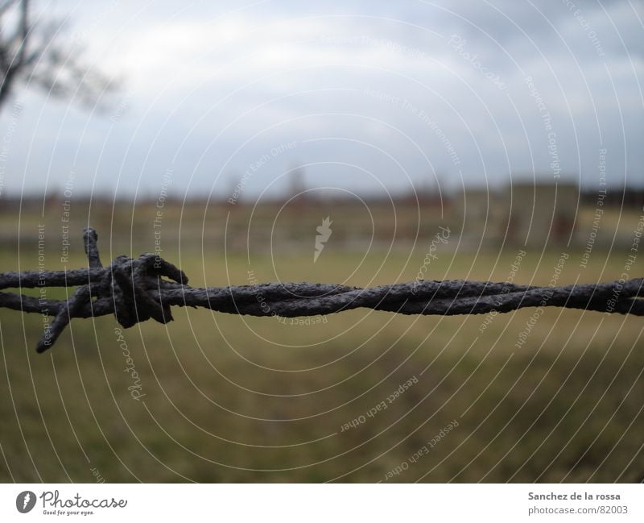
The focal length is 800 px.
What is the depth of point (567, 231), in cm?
19.1
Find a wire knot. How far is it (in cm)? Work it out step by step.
Pixel: (117, 291)
Edges: (36, 346), (178, 268)
Apparent size = √((178 - 36)² + (346 - 268)²) = 162 px
Real size ≈ 2.7 cm
Depth = focal length × real size / apparent size = 800 × 2.7 / 162 = 13.3 cm
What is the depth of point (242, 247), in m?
0.197
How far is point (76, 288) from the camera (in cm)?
13.3
